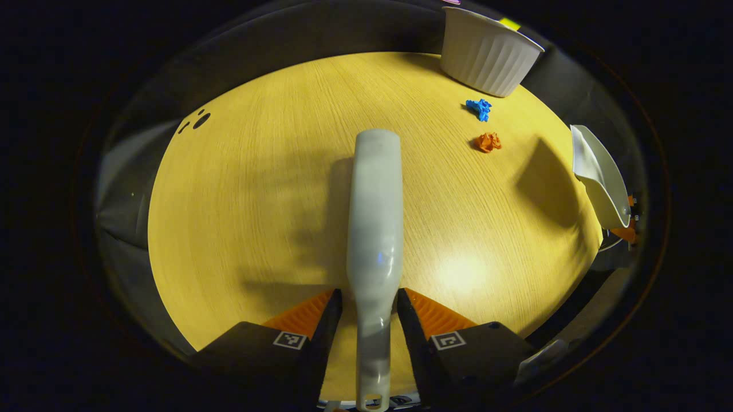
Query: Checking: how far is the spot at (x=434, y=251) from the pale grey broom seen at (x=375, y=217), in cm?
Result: 8.2 centimetres
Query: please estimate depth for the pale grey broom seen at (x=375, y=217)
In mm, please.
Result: 109 millimetres
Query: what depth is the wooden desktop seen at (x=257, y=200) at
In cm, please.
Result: 16.2 centimetres
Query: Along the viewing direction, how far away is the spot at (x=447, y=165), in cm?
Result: 17.9 centimetres
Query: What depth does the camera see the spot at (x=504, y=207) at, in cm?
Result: 16.7 centimetres
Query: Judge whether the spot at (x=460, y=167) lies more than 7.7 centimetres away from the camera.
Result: Yes
